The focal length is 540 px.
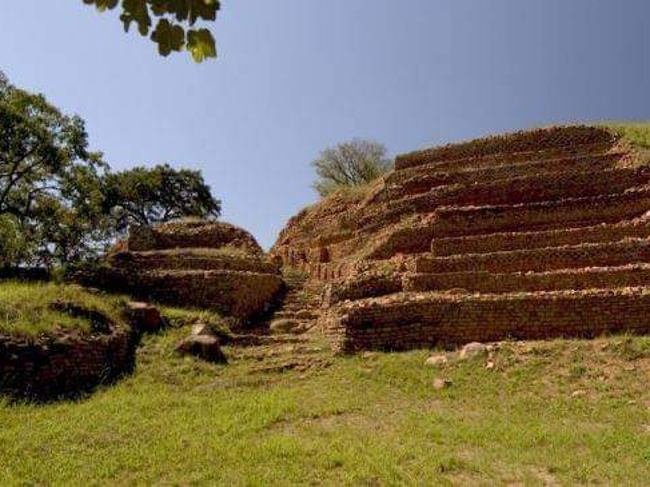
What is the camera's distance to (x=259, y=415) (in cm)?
684

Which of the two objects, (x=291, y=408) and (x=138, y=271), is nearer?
(x=291, y=408)

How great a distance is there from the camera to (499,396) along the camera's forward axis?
7.48m

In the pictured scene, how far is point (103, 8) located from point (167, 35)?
0.36m

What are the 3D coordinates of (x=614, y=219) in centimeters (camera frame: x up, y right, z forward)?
(60, 730, 1356)

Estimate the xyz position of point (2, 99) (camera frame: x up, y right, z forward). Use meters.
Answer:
(3.70, -8.29, 13.69)

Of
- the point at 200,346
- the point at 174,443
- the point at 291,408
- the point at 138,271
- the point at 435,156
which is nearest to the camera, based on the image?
the point at 174,443

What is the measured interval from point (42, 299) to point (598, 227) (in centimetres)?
1172

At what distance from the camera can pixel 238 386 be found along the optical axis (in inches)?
330

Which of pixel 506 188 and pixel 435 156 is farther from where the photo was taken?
pixel 435 156

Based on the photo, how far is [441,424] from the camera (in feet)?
21.1

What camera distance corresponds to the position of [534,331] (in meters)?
9.49

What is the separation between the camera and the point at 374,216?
17.7m

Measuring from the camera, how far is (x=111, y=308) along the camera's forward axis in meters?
10.2

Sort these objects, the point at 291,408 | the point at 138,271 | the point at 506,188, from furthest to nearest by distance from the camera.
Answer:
1. the point at 506,188
2. the point at 138,271
3. the point at 291,408

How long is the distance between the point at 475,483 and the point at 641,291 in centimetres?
629

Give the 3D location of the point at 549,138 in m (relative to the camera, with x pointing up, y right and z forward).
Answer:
(3.74, 7.95, 19.05)

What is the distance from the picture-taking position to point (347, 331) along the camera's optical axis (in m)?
9.74

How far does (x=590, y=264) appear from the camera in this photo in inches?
448

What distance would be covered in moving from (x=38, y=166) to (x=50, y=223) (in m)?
1.74

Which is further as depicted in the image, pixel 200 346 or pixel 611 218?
pixel 611 218

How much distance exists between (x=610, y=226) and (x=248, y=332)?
863 cm

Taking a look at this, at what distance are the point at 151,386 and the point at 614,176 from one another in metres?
13.3
